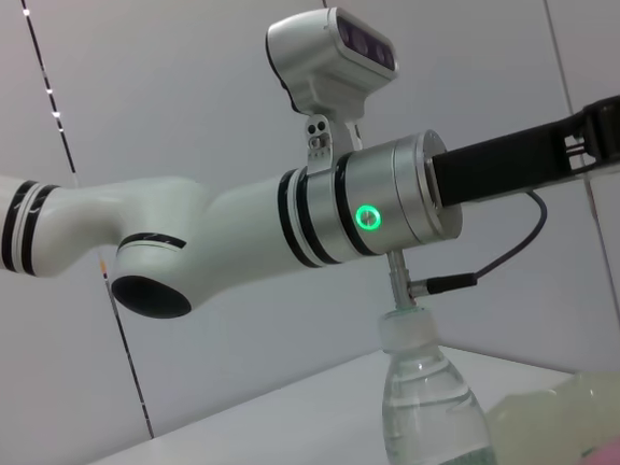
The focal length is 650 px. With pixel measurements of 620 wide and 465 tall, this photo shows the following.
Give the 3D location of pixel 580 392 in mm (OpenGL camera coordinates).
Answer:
(214, -126, -521)

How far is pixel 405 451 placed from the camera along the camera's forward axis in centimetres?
36.8

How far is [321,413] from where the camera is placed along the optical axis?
30.83 inches

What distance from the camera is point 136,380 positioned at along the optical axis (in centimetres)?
86.7

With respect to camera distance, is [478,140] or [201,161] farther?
[201,161]

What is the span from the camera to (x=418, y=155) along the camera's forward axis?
0.337 meters

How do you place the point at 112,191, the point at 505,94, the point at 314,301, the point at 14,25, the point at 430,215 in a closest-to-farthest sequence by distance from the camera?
the point at 430,215 → the point at 112,191 → the point at 505,94 → the point at 14,25 → the point at 314,301

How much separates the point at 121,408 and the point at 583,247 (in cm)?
59.9

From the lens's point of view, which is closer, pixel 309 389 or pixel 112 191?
pixel 112 191

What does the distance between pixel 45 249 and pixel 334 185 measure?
0.628ft

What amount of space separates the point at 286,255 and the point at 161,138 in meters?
0.553

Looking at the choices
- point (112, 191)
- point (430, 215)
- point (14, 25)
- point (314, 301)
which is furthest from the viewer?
point (314, 301)

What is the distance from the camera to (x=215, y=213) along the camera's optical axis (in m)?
0.390

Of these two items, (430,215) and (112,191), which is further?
(112,191)

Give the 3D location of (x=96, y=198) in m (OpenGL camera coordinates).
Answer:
(-0.135, 0.021, -0.412)

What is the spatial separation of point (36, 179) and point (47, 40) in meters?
0.176

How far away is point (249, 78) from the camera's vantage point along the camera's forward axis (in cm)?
92.4

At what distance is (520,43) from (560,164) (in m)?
0.371

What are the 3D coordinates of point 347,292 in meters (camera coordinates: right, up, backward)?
(0.056, -0.090, -0.979)

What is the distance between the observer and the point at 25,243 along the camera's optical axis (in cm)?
41.1

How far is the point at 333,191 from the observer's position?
14.05 inches

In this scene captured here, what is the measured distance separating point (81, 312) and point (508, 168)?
66.2cm

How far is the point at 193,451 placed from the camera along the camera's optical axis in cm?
76.6
